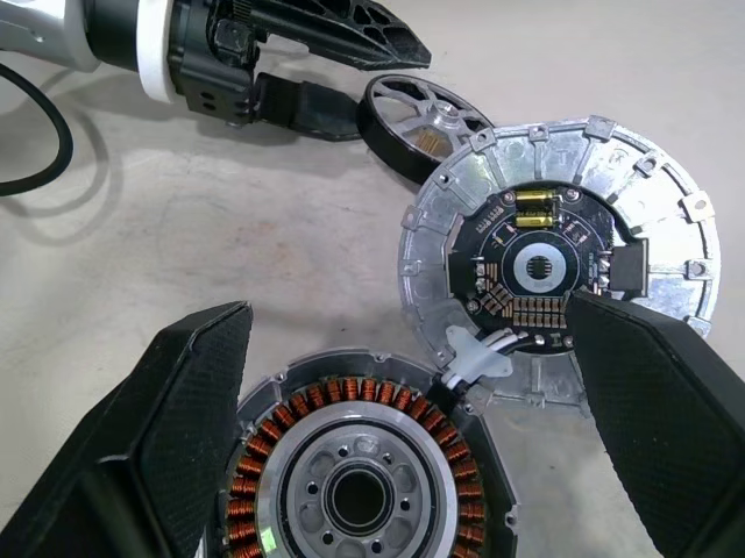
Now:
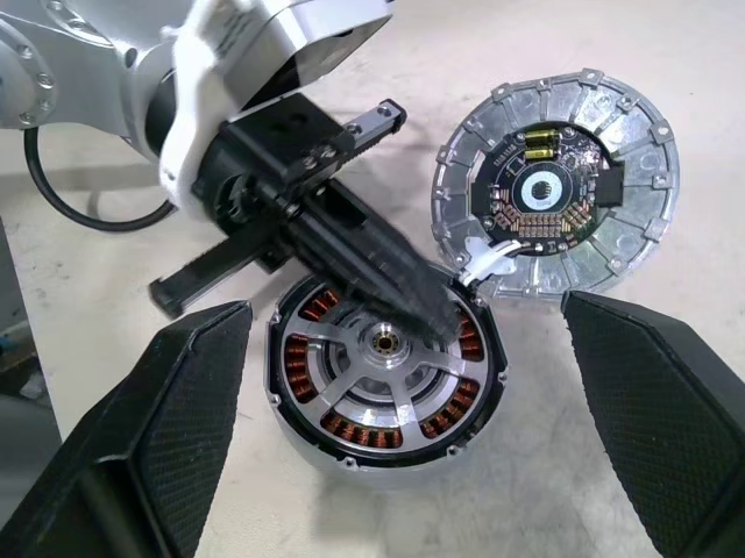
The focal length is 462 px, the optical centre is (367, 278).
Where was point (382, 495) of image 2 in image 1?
out of view
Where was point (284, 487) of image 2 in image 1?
out of view
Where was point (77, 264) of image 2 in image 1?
out of view
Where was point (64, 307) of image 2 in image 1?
out of view
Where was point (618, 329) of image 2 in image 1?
on the gripper
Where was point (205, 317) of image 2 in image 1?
on the gripper
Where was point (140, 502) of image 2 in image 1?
on the gripper
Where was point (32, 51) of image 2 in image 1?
out of view
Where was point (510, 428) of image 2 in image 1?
out of view
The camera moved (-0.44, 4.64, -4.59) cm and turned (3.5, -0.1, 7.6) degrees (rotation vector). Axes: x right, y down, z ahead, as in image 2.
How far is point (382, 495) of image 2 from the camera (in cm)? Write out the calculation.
In image 1: out of view, so can't triangulate
Depth by eye ~ 16.3 cm
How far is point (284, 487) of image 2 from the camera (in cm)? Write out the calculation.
In image 1: out of view, so can't triangulate
Depth by eye ~ 16.6 cm
